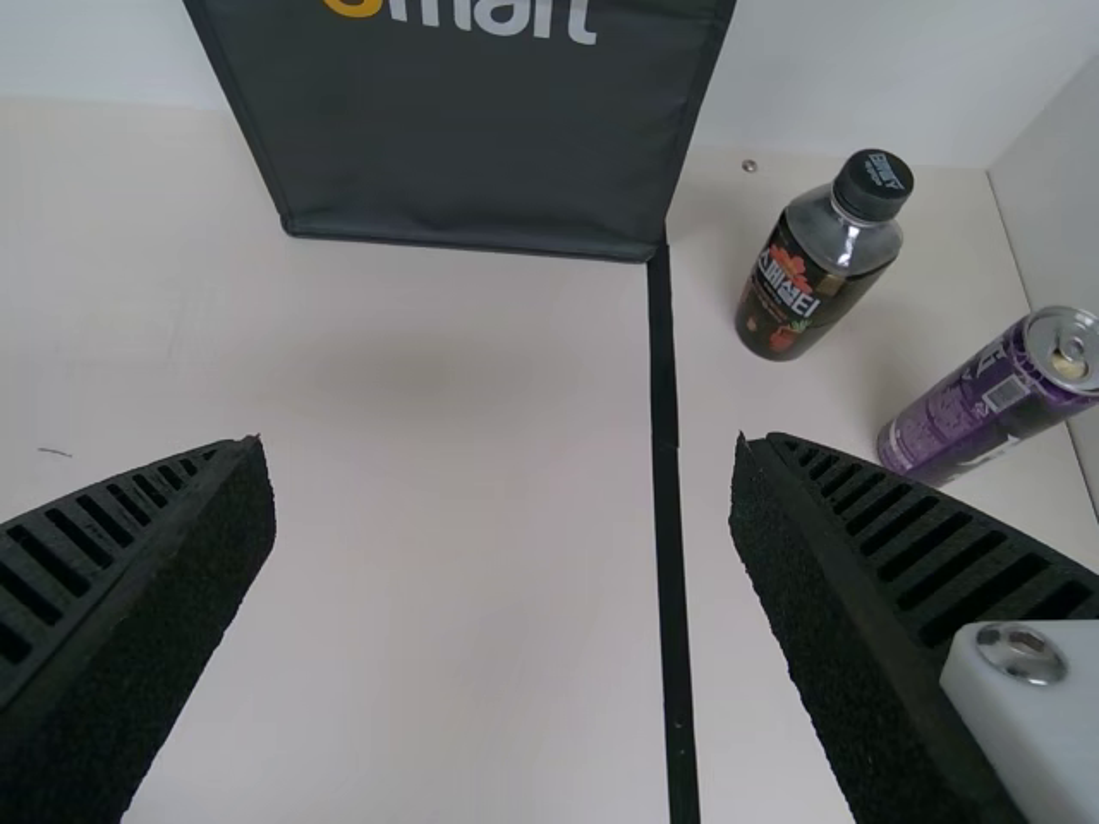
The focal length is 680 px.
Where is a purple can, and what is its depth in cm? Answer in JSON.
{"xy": [979, 404], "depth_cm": 38.4}
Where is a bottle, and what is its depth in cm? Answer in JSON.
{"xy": [823, 256], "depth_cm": 40.8}
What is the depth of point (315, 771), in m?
0.37
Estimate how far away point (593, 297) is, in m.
0.53
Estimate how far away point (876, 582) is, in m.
0.08
